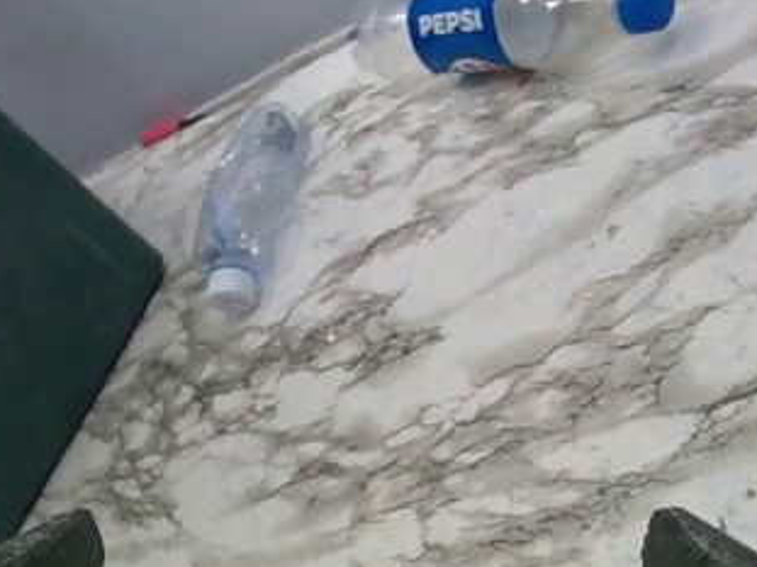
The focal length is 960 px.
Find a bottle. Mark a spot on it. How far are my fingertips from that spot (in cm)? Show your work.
Where the fingertips would meet: at (366, 536), depth ≈ 14.9 cm
Bottle: at (254, 186), depth ≈ 69.9 cm
Ahead = object depth - fingertip depth = 69.9 - 14.9 = 55.0 cm
Right of the fingertips ≈ -10.4 cm
Down from the fingertips ≈ -18.4 cm
Straight-line distance = √(ahead² + right² + down²) = √(55.0² + (-10.4)² + (-18.4)²) = 58.9 cm
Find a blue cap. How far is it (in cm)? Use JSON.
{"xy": [648, 1], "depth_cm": 49.6}
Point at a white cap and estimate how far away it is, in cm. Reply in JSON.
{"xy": [232, 288], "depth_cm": 63.4}
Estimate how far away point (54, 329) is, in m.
0.686
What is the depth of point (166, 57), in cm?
85.9
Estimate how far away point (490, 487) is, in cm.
44.6
